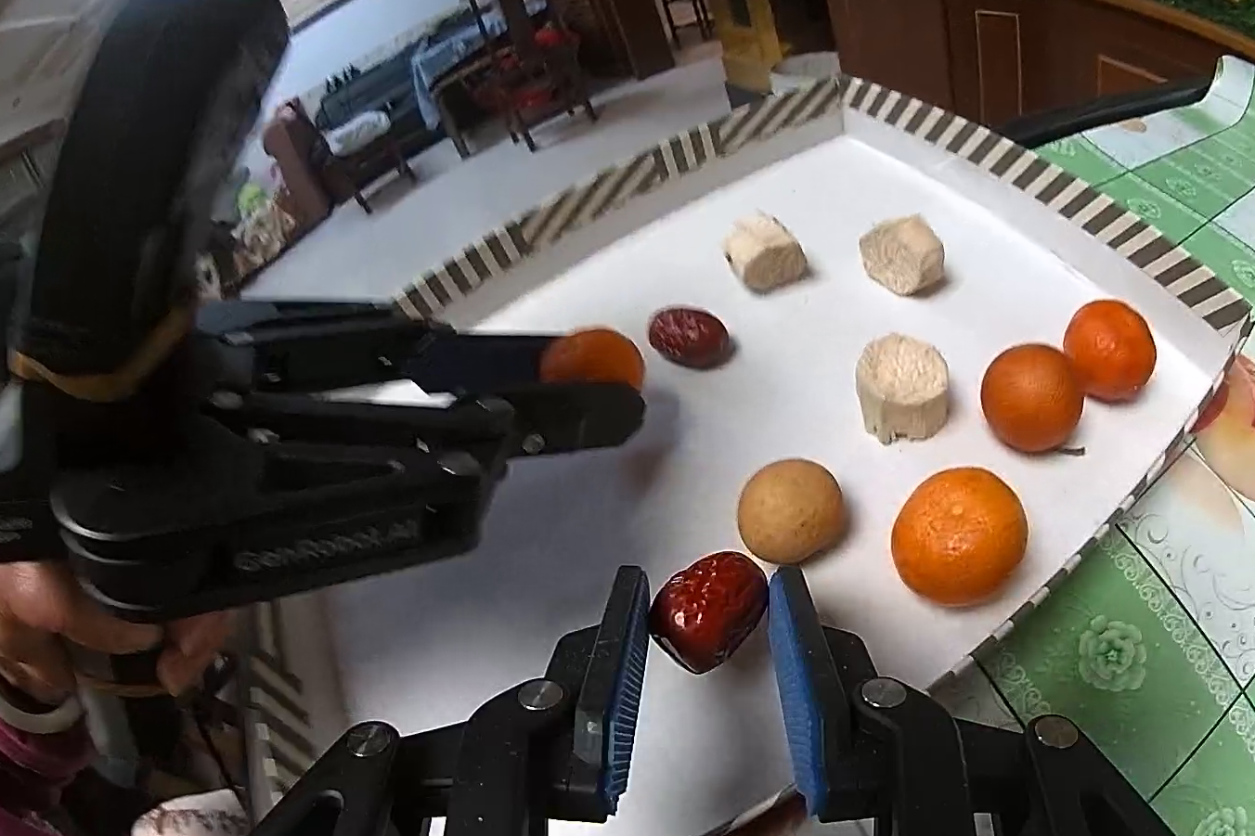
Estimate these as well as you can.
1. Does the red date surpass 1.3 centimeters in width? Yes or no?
yes
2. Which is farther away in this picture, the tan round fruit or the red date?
the tan round fruit
